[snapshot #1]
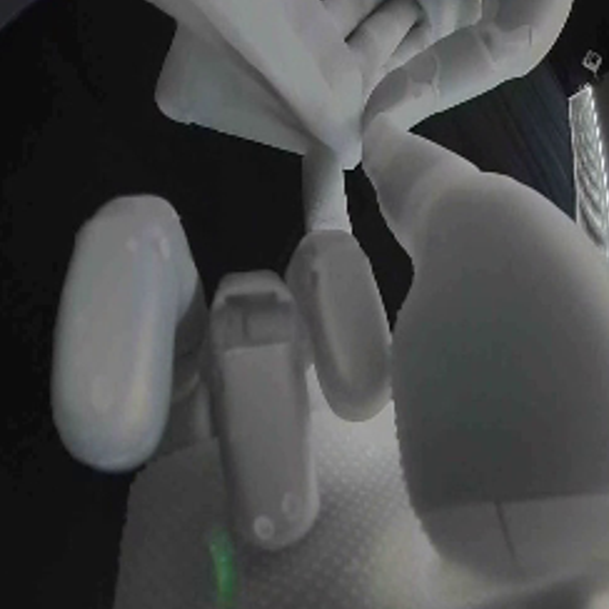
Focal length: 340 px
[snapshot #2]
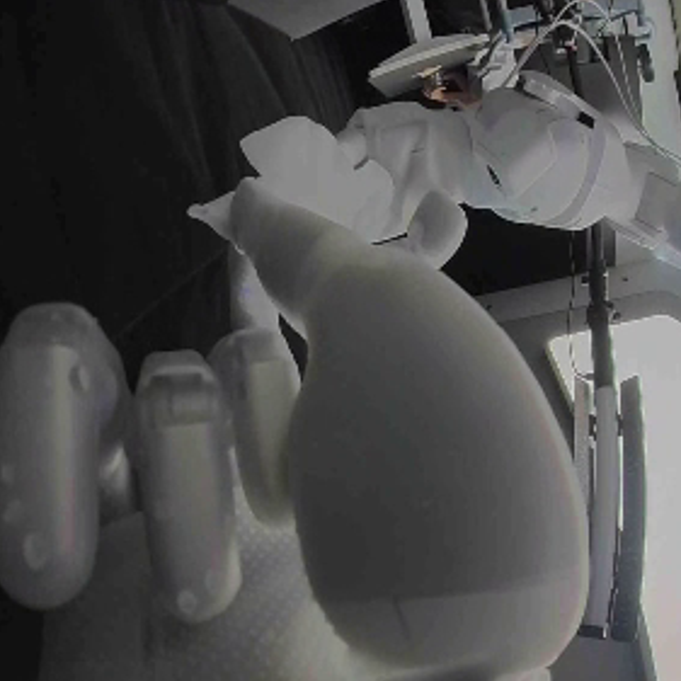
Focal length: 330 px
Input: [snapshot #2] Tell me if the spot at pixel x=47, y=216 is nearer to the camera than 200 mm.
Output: no
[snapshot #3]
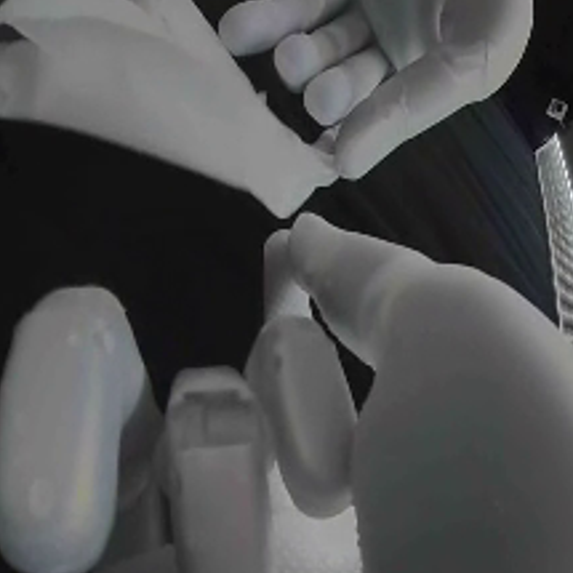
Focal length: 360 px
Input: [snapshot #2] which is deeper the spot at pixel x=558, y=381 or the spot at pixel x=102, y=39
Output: In terms of distance to the camera, between the spot at pixel x=558, y=381 and the spot at pixel x=102, y=39 the larger belongs to the spot at pixel x=558, y=381.
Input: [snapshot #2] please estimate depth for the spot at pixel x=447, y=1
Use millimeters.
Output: In camera coordinates, the spot at pixel x=447, y=1 has a depth of 1205 mm.
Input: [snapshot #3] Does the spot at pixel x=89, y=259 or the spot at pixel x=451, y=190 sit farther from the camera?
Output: When the spot at pixel x=89, y=259 and the spot at pixel x=451, y=190 are compared by camera distance, the farther is the spot at pixel x=451, y=190.
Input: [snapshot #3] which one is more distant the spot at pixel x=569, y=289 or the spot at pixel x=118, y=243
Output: Between the spot at pixel x=569, y=289 and the spot at pixel x=118, y=243, the one lying at greater depth is the spot at pixel x=569, y=289.
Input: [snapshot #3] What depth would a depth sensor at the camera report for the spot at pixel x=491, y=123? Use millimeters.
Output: Relative to the camera, the spot at pixel x=491, y=123 sits at a depth of 1830 mm.
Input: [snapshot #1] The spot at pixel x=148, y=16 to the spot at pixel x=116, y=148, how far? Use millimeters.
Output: Measured point to point, the spot at pixel x=148, y=16 and the spot at pixel x=116, y=148 are 215 mm apart.
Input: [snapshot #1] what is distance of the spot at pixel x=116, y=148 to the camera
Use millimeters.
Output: From where the picture was taken, the spot at pixel x=116, y=148 is about 480 mm away.
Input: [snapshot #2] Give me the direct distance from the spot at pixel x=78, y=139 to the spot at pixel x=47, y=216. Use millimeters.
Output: A straight line from the spot at pixel x=78, y=139 to the spot at pixel x=47, y=216 would be 128 mm long.
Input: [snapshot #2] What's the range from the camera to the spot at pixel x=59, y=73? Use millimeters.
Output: Relative to the camera, the spot at pixel x=59, y=73 sits at a depth of 341 mm.
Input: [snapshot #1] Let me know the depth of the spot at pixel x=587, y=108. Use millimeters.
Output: The depth of the spot at pixel x=587, y=108 is 1666 mm.
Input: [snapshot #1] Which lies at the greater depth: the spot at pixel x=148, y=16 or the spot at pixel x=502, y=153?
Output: Between the spot at pixel x=502, y=153 and the spot at pixel x=148, y=16, the one that lies farther from the camera is the spot at pixel x=502, y=153.
